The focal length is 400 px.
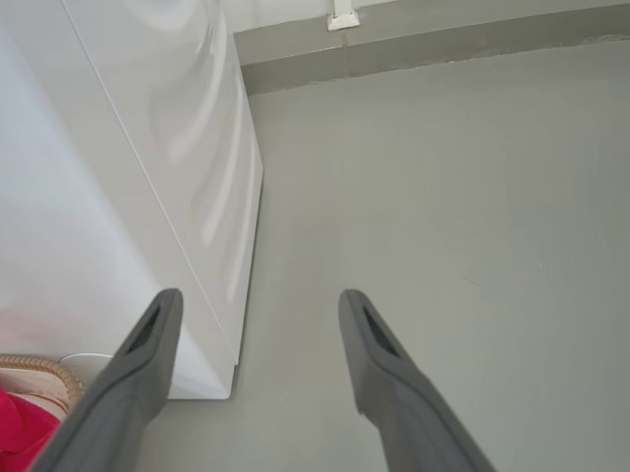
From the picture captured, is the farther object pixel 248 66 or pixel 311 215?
pixel 248 66

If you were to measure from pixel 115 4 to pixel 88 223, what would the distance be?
0.135 metres

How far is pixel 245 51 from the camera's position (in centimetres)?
89.0

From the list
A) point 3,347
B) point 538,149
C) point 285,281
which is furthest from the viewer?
point 538,149

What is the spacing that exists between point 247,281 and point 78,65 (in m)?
0.360

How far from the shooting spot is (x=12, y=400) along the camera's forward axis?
1.073ft

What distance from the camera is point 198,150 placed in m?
0.354

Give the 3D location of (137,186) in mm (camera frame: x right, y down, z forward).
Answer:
(-113, -32, 238)

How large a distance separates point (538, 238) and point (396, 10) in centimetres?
68.9

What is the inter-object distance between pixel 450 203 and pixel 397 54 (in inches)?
16.96

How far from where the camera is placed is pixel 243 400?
425 millimetres

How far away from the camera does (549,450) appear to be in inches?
14.72

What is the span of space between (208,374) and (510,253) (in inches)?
15.31

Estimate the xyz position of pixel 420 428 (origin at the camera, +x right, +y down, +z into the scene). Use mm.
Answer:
(17, 32, 70)

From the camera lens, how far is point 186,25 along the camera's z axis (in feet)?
1.120

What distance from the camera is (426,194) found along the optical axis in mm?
620

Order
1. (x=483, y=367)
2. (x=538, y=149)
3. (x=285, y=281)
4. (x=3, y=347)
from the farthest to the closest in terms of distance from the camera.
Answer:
(x=538, y=149)
(x=285, y=281)
(x=483, y=367)
(x=3, y=347)

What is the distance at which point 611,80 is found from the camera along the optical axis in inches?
29.77

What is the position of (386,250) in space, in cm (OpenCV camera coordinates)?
(9.2, 1.9, 55.2)

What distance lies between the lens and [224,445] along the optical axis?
1.292ft

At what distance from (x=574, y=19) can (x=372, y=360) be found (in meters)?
0.996

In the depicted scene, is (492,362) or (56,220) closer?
(56,220)

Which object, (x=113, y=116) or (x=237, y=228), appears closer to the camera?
(x=113, y=116)
